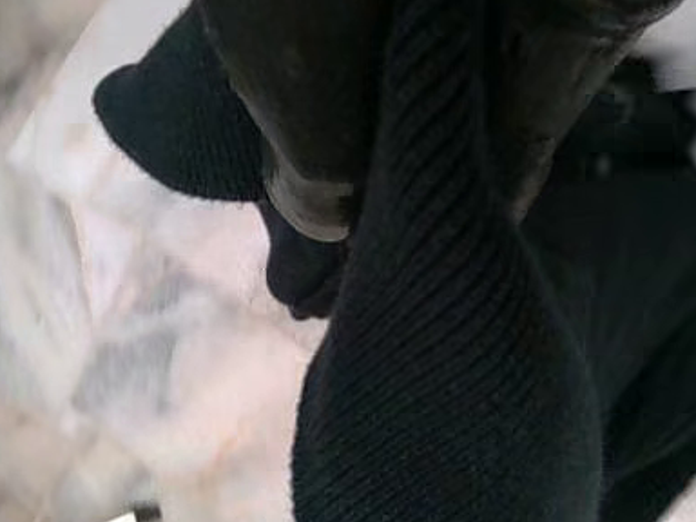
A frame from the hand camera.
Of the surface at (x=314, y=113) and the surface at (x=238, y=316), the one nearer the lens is the surface at (x=314, y=113).
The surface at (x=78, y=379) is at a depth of 36 in.
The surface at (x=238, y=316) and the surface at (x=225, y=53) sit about 30 in from each other.
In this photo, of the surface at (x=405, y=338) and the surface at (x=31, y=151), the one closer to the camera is the surface at (x=405, y=338).
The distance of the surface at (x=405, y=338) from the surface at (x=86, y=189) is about 34 in.
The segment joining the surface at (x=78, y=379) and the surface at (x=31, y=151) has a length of 11 in.
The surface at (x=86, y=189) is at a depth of 34 in.
